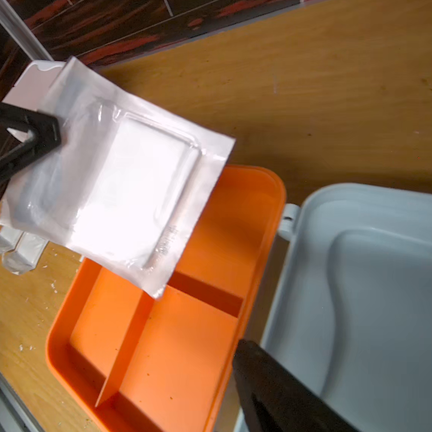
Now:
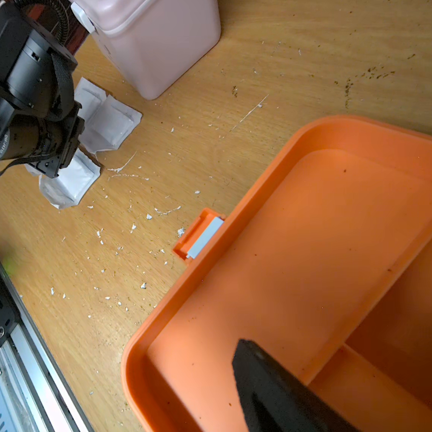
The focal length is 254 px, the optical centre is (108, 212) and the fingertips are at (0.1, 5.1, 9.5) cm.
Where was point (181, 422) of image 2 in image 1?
[92, 378]
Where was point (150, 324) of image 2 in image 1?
[62, 315]
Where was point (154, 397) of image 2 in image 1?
[74, 368]
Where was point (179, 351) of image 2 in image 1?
[87, 331]
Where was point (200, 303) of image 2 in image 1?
[96, 294]
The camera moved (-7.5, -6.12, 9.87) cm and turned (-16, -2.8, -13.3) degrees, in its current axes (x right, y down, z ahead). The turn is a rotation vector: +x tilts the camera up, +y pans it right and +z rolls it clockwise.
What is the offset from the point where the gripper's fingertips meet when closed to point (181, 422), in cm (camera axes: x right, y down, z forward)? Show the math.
Same point in image 1: (92, 378)
Lens distortion: small
Corrected for the turn = (92, 378) rotated by (16, 2.8, 13.3) degrees = (80, 285)
Shift in y = 285 - 422 = -137 px
Pixels from centre = 285 - 212 = 73 px
Depth = (focal length * move down - pixels from centre * move ahead) / shift = (254 * (-6.12) - 73 * 9.87) / (-137) = (-1554.48 - 720.51) / (-137) = -2274.99 / (-137) = 16.6 cm
Right of the camera: about 4.7 cm
Down from the camera: about 12.9 cm
From the fingertips = (right, down, depth) - fingertips = (4.7, 12.9, 16.6) - (0.1, 5.1, 9.5) = (4.6, 7.8, 7.1) cm
Between the fingers? no
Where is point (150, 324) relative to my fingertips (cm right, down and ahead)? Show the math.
Same point in image 1: (62, 315)
Lens distortion: small
Corrected for the turn = (62, 315) rotated by (16, 2.8, 13.3) degrees = (64, 228)
Shift in y = 228 - 324 = -96 px
Pixels from centre = 228 - 212 = 16 px
Depth = (focal length * move down - pixels from centre * move ahead) / shift = (254 * (-6.12) - 16 * 9.87) / (-96) = (-1554.48 - 157.92) / (-96) = -1712.4 / (-96) = 17.8 cm
Right of the camera: about 2.9 cm
Down from the camera: about 7.4 cm
From the fingertips = (right, down, depth) - fingertips = (2.9, 7.4, 17.8) - (0.1, 5.1, 9.5) = (2.8, 2.3, 8.3) cm
Between the fingers? no
